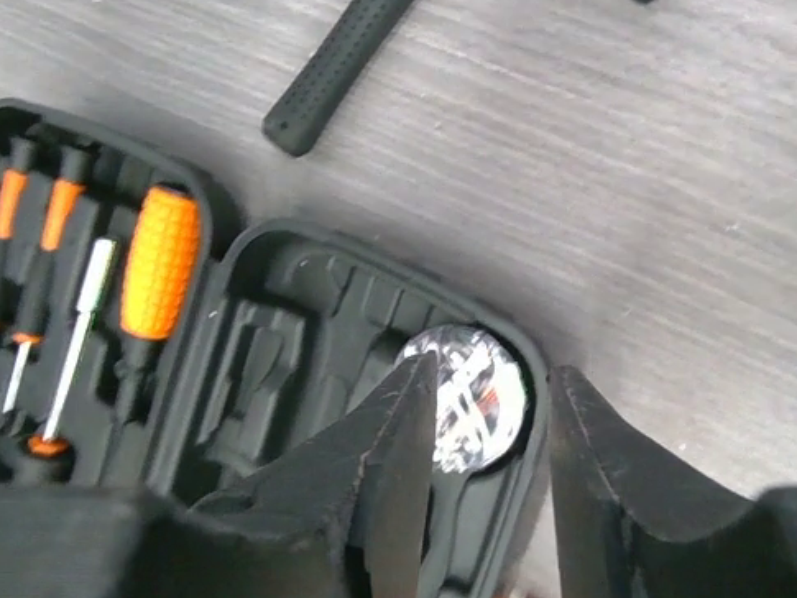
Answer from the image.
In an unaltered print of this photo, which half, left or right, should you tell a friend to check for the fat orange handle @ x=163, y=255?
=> left
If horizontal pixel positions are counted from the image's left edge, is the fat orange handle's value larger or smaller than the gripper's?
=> smaller
